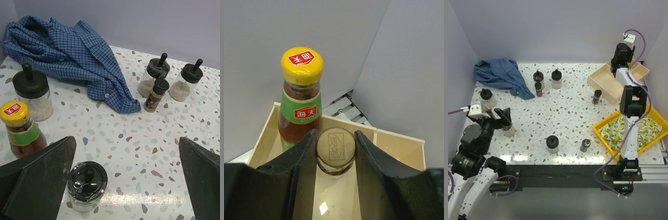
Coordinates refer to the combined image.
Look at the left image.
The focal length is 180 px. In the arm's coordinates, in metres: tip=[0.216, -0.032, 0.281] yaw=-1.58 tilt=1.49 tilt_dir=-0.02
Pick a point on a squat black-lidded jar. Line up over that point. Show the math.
Squat black-lidded jar: pixel (87, 185)
Going straight down, the gripper lands at: (103, 189)
Offset right in the picture ≈ -0.026 m
Offset up in the picture ≈ 0.002 m
Picture right, in the arm's axes = (cos(yaw), sin(yaw)) = (cos(-1.58), sin(-1.58)) = (-0.009, -1.000)
Picture up, in the arm's axes = (-sin(yaw), cos(yaw)) = (1.000, -0.009)
Move = offset right × picture right + offset up × picture up = -0.026 × (-0.009, -1.000) + 0.002 × (1.000, -0.009) = (0.002, 0.026) m
Goal = tip + move = (0.216, -0.032) + (0.002, 0.026) = (0.218, -0.006) m
Distance to move = √(0.002² + 0.026²) = 0.026 m
Already lined up (within 0.02 m)? 0.026 ≥ 0.02, so no
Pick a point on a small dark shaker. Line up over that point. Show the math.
Small dark shaker: pixel (156, 94)
Going straight down, the gripper lands at: (103, 189)
Offset right in the picture ≈ 0.114 m
Offset up in the picture ≈ 0.252 m
Picture right, in the arm's axes = (cos(yaw), sin(yaw)) = (cos(-1.58), sin(-1.58)) = (-0.009, -1.000)
Picture up, in the arm's axes = (-sin(yaw), cos(yaw)) = (1.000, -0.009)
Move = offset right × picture right + offset up × picture up = 0.114 × (-0.009, -1.000) + 0.252 × (1.000, -0.009) = (0.251, -0.116) m
Goal = tip + move = (0.216, -0.032) + (0.251, -0.116) = (0.467, -0.148) m
Distance to move = √(0.251² + (-0.116)²) = 0.277 m
Already lined up (within 0.02 m)? 0.277 ≥ 0.02, so no
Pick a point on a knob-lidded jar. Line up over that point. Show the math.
Knob-lidded jar: pixel (30, 91)
Going straight down, the gripper lands at: (103, 189)
Offset right in the picture ≈ -0.160 m
Offset up in the picture ≈ 0.168 m
Picture right, in the arm's axes = (cos(yaw), sin(yaw)) = (cos(-1.58), sin(-1.58)) = (-0.009, -1.000)
Picture up, in the arm's axes = (-sin(yaw), cos(yaw)) = (1.000, -0.009)
Move = offset right × picture right + offset up × picture up = -0.160 × (-0.009, -1.000) + 0.168 × (1.000, -0.009) = (0.169, 0.158) m
Goal = tip + move = (0.216, -0.032) + (0.169, 0.158) = (0.385, 0.126) m
Distance to move = √(0.169² + 0.158²) = 0.231 m
Already lined up (within 0.02 m)? 0.231 ≥ 0.02, so no
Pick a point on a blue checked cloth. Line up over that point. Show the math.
Blue checked cloth: pixel (74, 55)
Going straight down, the gripper lands at: (103, 189)
Offset right in the picture ≈ -0.115 m
Offset up in the picture ≈ 0.350 m
Picture right, in the arm's axes = (cos(yaw), sin(yaw)) = (cos(-1.58), sin(-1.58)) = (-0.009, -1.000)
Picture up, in the arm's axes = (-sin(yaw), cos(yaw)) = (1.000, -0.009)
Move = offset right × picture right + offset up × picture up = -0.115 × (-0.009, -1.000) + 0.350 × (1.000, -0.009) = (0.351, 0.112) m
Goal = tip + move = (0.216, -0.032) + (0.351, 0.112) = (0.567, 0.080) m
Distance to move = √(0.351² + 0.112²) = 0.368 m
Already lined up (within 0.02 m)? 0.368 ≥ 0.02, so no
